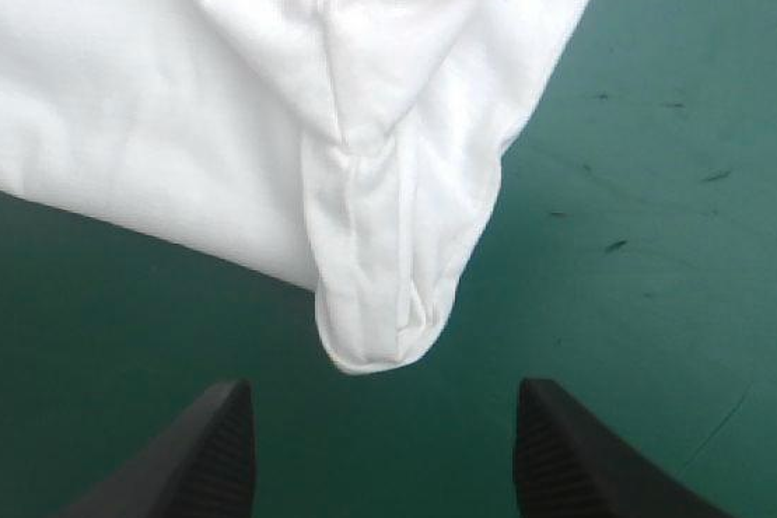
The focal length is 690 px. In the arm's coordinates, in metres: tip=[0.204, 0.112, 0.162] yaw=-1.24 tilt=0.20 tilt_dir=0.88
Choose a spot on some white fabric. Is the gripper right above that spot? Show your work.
White fabric: at (298, 112)
Where the gripper would land: (405, 304)
Offset right in the picture ≈ -0.031 m
Offset up in the picture ≈ 0.054 m
Picture right, in the arm's axes = (cos(yaw), sin(yaw)) = (cos(-1.24), sin(-1.24)) = (0.325, -0.946)
Picture up, in the arm's axes = (-sin(yaw), cos(yaw)) = (0.946, 0.325)
Move = offset right × picture right + offset up × picture up = -0.031 × (0.325, -0.946) + 0.054 × (0.946, 0.325) = (0.041, 0.047) m
Goal = tip + move = (0.204, 0.112) + (0.041, 0.047) = (0.245, 0.159) m
Length of the move = √(0.041² + 0.047²) = 0.062 m
Lined up (within 0.02 m)? 0.062 ≥ 0.02, so no
